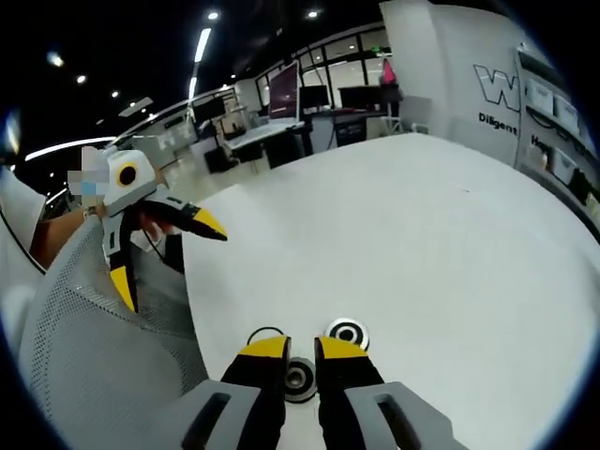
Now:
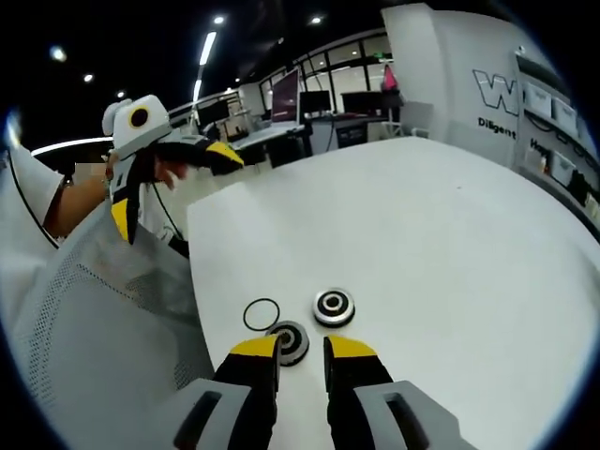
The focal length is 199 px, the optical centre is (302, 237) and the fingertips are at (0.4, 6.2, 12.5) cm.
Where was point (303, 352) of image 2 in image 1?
[314, 391]
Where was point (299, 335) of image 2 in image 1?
[310, 373]
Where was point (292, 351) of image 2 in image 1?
[303, 390]
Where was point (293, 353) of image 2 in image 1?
[305, 393]
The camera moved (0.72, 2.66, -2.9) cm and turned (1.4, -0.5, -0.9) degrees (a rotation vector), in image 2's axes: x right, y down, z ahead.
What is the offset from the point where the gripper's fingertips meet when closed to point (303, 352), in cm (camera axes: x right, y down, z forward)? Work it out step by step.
In image 1: (314, 391)
Lens distortion: too large to triangulate
Depth by eye ≈ 15.4 cm
Right of the camera ≈ 0.1 cm
Down from the camera ≈ 10.1 cm
Offset = (right, down, depth) - fingertips = (0.1, 10.1, 15.4) - (0.4, 6.2, 12.5) = (-0.3, 3.9, 2.9) cm
Between the fingers? no
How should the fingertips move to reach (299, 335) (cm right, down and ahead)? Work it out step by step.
In image 1: (310, 373)
Lens distortion: too large to triangulate
Depth by eye ≈ 16.4 cm
Right of the camera ≈ -0.3 cm
Down from the camera ≈ 8.8 cm
Offset = (right, down, depth) - fingertips = (-0.3, 8.8, 16.4) - (0.4, 6.2, 12.5) = (-0.7, 2.6, 3.9) cm
Between the fingers? no
